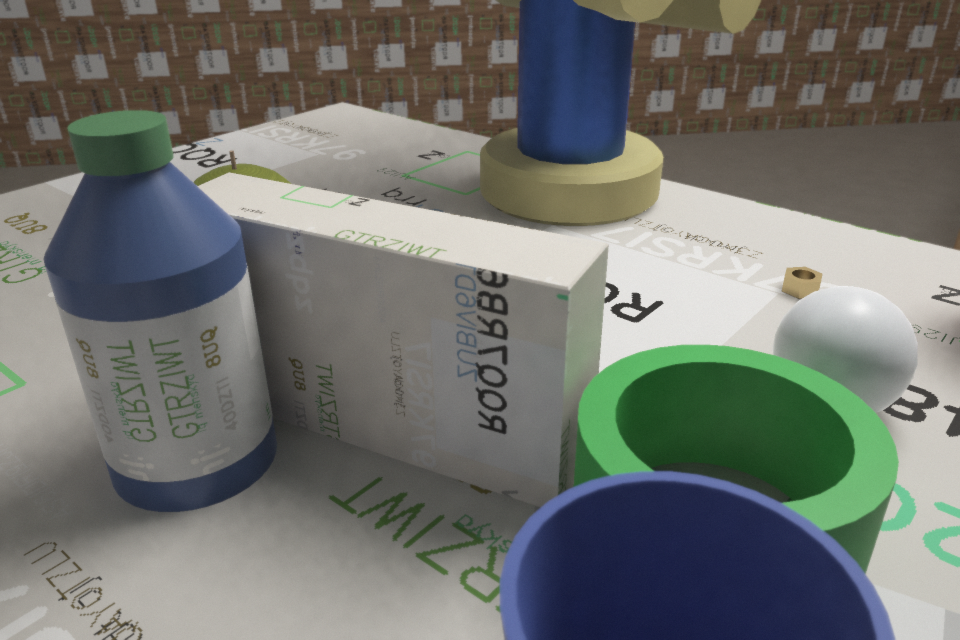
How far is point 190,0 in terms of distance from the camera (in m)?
2.64

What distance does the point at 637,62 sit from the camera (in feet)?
9.67

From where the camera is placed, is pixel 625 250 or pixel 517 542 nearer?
pixel 517 542

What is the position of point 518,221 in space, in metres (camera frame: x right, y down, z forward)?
(0.026, -0.067, 0.544)

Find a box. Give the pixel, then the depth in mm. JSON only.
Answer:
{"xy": [423, 331], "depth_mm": 288}

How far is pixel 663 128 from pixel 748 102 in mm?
341

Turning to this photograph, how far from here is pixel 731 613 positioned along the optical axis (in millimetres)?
176

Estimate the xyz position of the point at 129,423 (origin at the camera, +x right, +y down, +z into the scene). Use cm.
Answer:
(-12.4, 3.7, 28.2)

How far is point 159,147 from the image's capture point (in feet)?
0.85

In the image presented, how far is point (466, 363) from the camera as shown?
0.937 feet

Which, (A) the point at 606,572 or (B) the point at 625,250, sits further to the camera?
(B) the point at 625,250

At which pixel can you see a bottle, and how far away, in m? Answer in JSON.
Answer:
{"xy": [160, 321], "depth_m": 0.263}

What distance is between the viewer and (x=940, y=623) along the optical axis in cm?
25.2

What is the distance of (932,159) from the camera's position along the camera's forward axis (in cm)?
282.1

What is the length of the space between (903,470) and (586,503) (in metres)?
0.21

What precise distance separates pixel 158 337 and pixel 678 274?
0.31 m

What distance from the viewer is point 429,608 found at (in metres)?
0.26

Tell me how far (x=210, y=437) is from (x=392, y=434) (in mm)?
70

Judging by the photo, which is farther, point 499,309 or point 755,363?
point 755,363
